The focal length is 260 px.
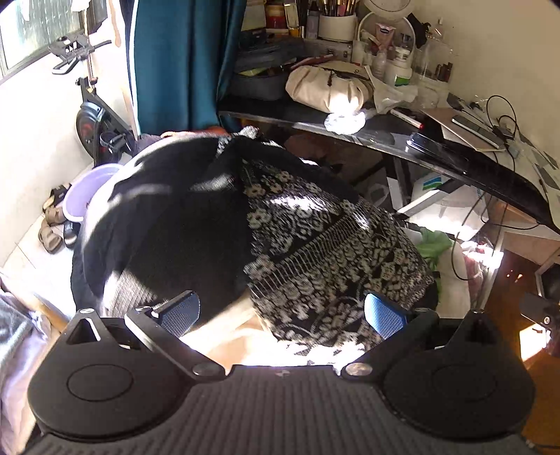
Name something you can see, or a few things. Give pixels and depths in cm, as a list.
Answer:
- exercise bike [94,116]: 112.8 cm
- purple basin [87,193]: 132.3 cm

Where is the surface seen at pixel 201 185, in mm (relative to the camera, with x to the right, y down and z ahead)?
(-100, -55, 306)

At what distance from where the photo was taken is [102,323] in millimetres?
72

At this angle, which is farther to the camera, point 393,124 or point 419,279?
point 393,124

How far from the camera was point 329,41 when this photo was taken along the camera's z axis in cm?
69.9

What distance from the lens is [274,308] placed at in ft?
1.00

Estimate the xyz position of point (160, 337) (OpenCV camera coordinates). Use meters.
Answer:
(-0.039, 0.034, 0.072)

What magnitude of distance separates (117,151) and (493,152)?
1.50 metres

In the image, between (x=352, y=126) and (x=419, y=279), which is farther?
(x=352, y=126)

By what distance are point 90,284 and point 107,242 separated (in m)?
0.14

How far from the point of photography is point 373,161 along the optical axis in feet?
3.81

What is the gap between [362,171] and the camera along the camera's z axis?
1157mm

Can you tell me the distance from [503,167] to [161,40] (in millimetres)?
874

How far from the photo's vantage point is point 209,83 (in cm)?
56.1

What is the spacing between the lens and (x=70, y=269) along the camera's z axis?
106.3 centimetres

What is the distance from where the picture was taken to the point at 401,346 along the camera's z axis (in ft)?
0.23

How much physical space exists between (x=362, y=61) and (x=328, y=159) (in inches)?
17.07

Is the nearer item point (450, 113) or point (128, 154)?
point (450, 113)
